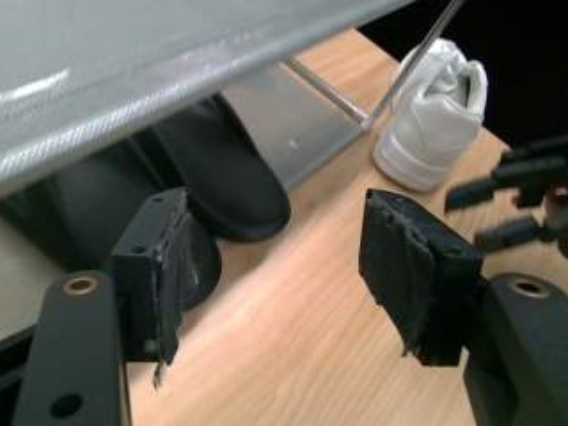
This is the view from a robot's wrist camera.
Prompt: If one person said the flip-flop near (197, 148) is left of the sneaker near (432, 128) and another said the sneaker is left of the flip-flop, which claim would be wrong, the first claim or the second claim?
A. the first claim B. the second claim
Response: B.

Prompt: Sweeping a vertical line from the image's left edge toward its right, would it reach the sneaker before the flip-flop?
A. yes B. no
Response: B.

